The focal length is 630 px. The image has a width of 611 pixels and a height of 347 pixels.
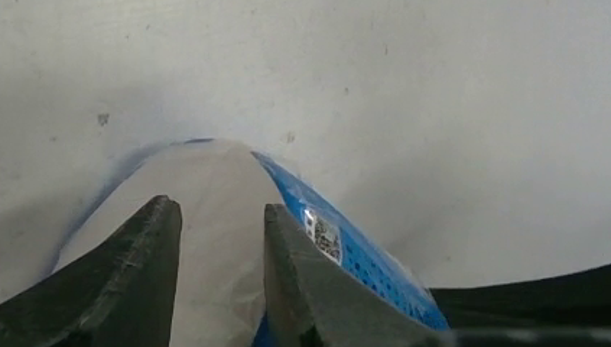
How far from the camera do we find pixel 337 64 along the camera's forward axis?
31.0 cm

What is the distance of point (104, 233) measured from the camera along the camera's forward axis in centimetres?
21.5

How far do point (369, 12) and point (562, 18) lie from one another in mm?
214

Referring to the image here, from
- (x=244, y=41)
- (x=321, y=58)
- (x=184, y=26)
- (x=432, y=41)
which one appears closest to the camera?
(x=184, y=26)

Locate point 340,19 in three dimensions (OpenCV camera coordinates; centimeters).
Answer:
(1.6, -7.6, 30.9)

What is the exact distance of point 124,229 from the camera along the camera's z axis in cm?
11.7

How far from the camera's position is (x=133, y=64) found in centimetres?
23.2

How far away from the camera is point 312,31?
29.7 cm

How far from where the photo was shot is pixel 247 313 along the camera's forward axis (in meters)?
0.149

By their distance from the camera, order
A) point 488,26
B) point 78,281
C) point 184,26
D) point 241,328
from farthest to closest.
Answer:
point 488,26 > point 184,26 > point 241,328 > point 78,281

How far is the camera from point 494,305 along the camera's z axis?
0.241 metres

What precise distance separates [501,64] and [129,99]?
0.271 m

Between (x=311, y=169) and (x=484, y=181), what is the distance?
0.154m

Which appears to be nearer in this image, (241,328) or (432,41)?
(241,328)

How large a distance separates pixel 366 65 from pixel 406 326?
0.256 meters

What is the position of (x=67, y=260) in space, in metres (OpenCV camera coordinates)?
(-0.083, 0.031, 0.212)

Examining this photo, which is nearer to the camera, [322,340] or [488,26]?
[322,340]

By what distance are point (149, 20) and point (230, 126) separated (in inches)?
2.23

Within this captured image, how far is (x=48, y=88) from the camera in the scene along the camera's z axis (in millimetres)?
209

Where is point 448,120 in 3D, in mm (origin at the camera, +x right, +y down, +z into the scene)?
(83, -31, 377)

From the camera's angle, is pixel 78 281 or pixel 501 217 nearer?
pixel 78 281

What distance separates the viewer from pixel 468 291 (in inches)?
9.76

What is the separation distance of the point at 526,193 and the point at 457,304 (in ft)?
0.733
